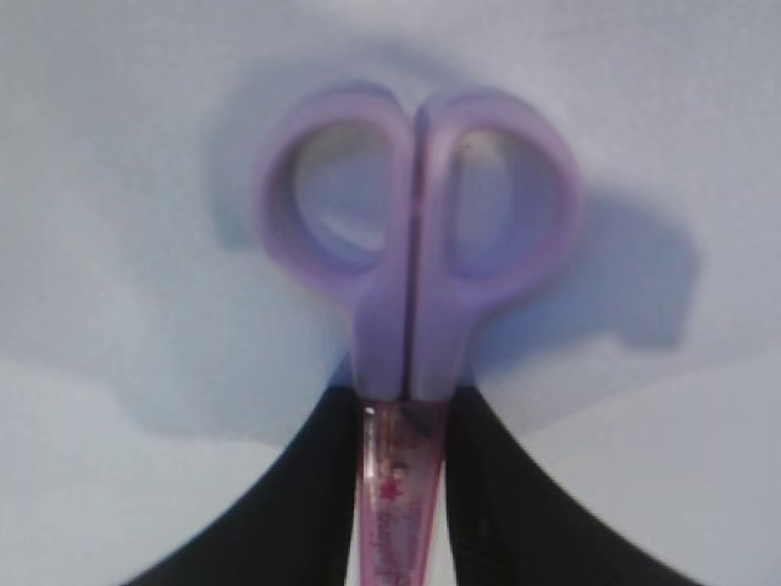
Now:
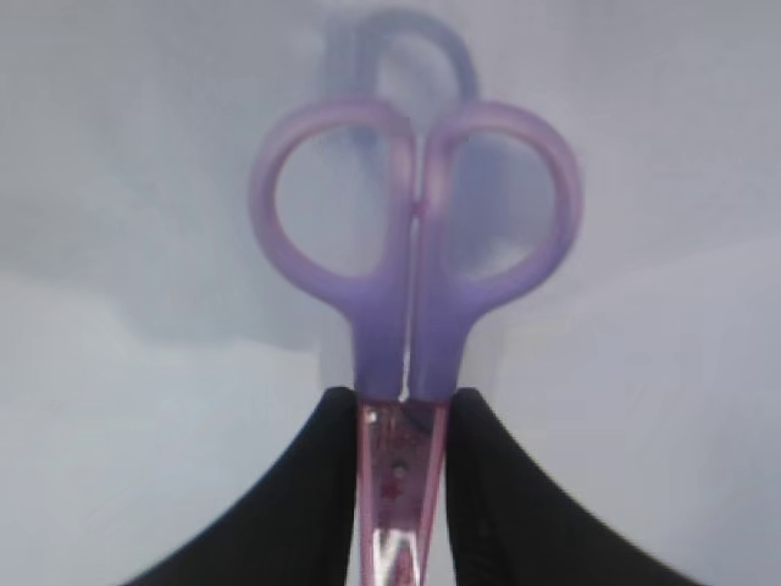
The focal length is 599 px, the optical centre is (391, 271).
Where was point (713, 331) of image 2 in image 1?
out of view
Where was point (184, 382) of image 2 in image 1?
[156, 450]
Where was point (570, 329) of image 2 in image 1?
[659, 384]
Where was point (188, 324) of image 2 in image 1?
[154, 382]
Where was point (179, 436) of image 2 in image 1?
[156, 509]
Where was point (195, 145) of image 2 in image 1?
[143, 154]
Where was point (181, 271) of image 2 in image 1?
[139, 318]
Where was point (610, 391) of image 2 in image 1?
[707, 457]
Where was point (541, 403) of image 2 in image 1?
[614, 472]
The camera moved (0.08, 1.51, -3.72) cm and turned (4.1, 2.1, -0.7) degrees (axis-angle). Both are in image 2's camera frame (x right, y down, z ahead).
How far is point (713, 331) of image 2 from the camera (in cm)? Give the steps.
In image 1: out of view, so can't triangulate
Depth ≈ 15.0 cm
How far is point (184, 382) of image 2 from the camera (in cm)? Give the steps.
In image 1: (156, 450)
Lens distortion: small
With the camera's turn undone = (156, 450) rotated by (-4.1, -2.1, 0.7) degrees = (122, 498)
Shift in y = 498 - 382 = 116 px
Pixels from centre = 498 - 271 = 227 px
Depth = (focal length · move down - pixels from centre · move ahead) / shift = (599 · 1.51 - 227 · (-3.72)) / 116 = (904.49 - (-844.44)) / 116 = 1748.93 / 116 = 15.1 cm
